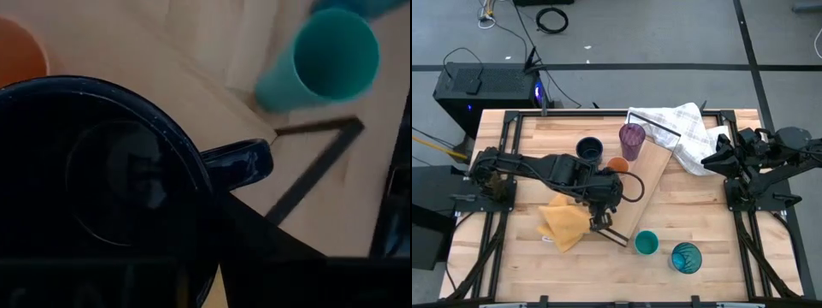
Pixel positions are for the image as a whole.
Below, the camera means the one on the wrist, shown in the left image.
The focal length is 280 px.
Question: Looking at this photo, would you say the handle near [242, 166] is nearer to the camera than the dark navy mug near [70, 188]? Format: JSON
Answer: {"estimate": true}

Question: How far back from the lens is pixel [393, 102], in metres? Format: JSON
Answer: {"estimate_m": 0.390}

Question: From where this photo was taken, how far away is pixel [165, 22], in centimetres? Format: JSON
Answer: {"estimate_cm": 35.2}

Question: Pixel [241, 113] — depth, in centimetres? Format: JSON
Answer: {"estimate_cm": 31.8}

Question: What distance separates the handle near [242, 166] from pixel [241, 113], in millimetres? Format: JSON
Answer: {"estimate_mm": 211}

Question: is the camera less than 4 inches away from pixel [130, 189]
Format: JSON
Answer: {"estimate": false}

